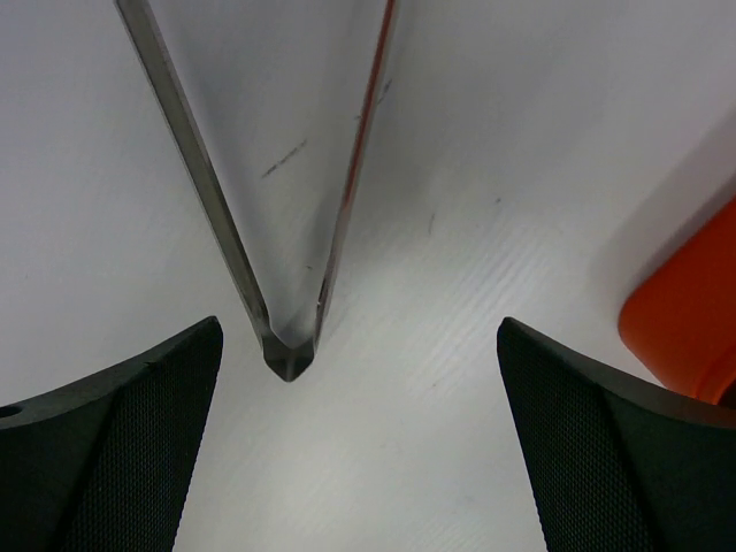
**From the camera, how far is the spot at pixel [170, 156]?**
0.179 meters

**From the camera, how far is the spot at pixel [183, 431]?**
0.118 meters

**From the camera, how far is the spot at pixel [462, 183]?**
0.182 meters

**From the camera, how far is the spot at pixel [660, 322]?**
0.181 meters

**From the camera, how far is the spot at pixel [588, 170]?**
0.180 meters

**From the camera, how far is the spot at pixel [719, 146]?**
0.176 meters

